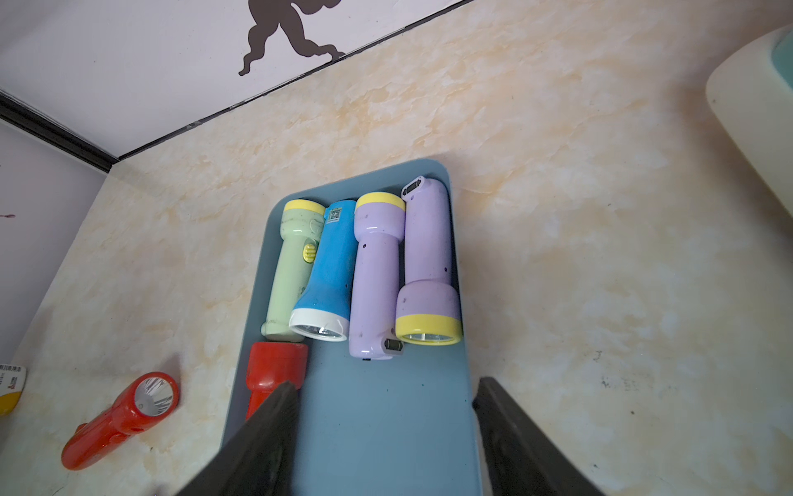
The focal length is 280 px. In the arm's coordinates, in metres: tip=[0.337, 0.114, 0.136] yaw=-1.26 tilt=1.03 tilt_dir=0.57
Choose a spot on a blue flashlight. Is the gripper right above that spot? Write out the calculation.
Blue flashlight: at (320, 314)
Spot straight below the gripper: (458, 405)
Error right in the image ≈ -0.089 m
Error up in the image ≈ 0.057 m
Image right, in the arm's axes = (cos(yaw), sin(yaw)) = (cos(-1.26), sin(-1.26)) = (0.306, -0.952)
Image up, in the arm's axes = (-sin(yaw), cos(yaw)) = (0.952, 0.306)
Move = error right · image right + error up · image up = -0.089 · (0.306, -0.952) + 0.057 · (0.952, 0.306) = (0.027, 0.102) m
Goal = tip + move = (0.337, 0.114) + (0.027, 0.102) = (0.364, 0.216) m
Length of the move = √(0.027² + 0.102²) = 0.106 m
Lined up (within 0.02 m)? 0.106 ≥ 0.02, so no
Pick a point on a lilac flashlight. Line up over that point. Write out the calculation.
Lilac flashlight: at (376, 343)
Spot straight below the gripper: (458, 405)
Error right in the image ≈ -0.046 m
Error up in the image ≈ 0.035 m
Image right, in the arm's axes = (cos(yaw), sin(yaw)) = (cos(-1.26), sin(-1.26)) = (0.306, -0.952)
Image up, in the arm's axes = (-sin(yaw), cos(yaw)) = (0.952, 0.306)
Move = error right · image right + error up · image up = -0.046 · (0.306, -0.952) + 0.035 · (0.952, 0.306) = (0.019, 0.055) m
Goal = tip + move = (0.337, 0.114) + (0.019, 0.055) = (0.356, 0.169) m
Length of the move = √(0.019² + 0.055²) = 0.058 m
Already lined up (within 0.02 m)? 0.058 ≥ 0.02, so no
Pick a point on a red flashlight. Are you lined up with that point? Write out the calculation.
Red flashlight: at (147, 401)
Spot straight below the gripper: (458, 405)
Error right in the image ≈ -0.293 m
Error up in the image ≈ 0.002 m
Image right, in the arm's axes = (cos(yaw), sin(yaw)) = (cos(-1.26), sin(-1.26)) = (0.306, -0.952)
Image up, in the arm's axes = (-sin(yaw), cos(yaw)) = (0.952, 0.306)
Move = error right · image right + error up · image up = -0.293 · (0.306, -0.952) + 0.002 · (0.952, 0.306) = (-0.088, 0.280) m
Goal = tip + move = (0.337, 0.114) + (-0.088, 0.280) = (0.249, 0.394) m
Length of the move = √((-0.088)² + 0.280²) = 0.294 m
Lined up (within 0.02 m)? 0.294 ≥ 0.02, so no
